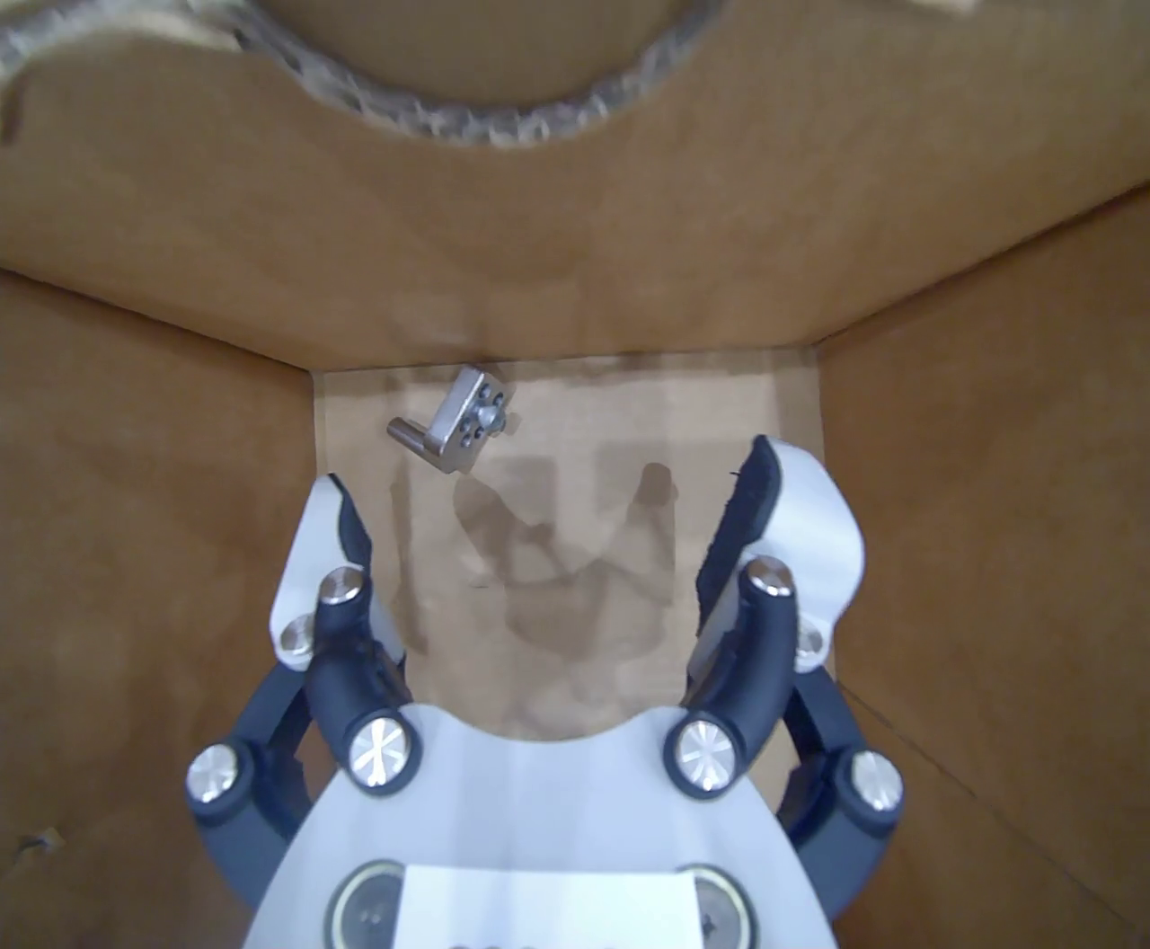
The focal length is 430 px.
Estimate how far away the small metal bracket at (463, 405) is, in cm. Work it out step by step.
True span ≈ 4.2 cm
Edges: (420, 455), (491, 374)
Span in pixels = sqrt((491 - 420)^2 + (455 - 374)^2) = 108 px
Depth = focal length * true span / span in pixels = 430 * 4.2 / 108 = 16.7 cm
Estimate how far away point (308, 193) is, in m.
0.065
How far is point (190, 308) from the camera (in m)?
0.106
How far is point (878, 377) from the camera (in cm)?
13.9
